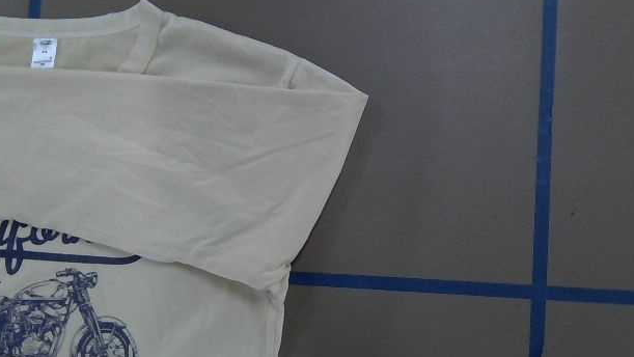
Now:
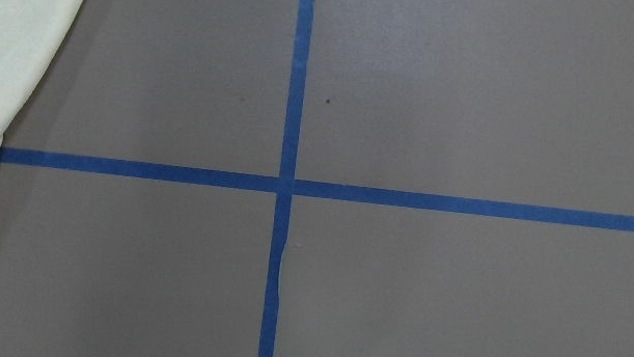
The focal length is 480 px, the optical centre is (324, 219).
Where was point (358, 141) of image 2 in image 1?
[603, 248]
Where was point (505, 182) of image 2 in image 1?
out of view
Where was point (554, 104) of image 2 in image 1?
out of view
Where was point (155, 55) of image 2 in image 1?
[414, 184]
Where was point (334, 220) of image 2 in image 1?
[587, 321]
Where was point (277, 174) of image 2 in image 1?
[531, 282]
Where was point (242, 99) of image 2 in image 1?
[493, 217]
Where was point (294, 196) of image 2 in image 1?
[547, 301]
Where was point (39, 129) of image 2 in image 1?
[319, 254]
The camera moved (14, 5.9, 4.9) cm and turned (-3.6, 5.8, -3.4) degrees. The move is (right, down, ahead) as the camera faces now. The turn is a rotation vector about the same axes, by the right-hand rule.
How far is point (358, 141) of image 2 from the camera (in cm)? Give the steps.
In image 1: (603, 248)
Lens distortion: small
With the camera's turn undone = (603, 248) rotated by (3.6, -5.8, 3.4) degrees = (540, 231)
Shift in x = 540 - 358 = 182 px
Pixels from centre = 540 - 324 = 216 px
Depth = (focal length × move right - pixels from centre × move ahead) / shift = (480 × 14 - 216 × 4.9) / 182 = (6720 - 1058.4) / 182 = 5661.6 / 182 = 31.1 cm
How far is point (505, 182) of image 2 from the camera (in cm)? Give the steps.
In image 1: out of view, so can't triangulate
Depth by eye ≈ 31.3 cm
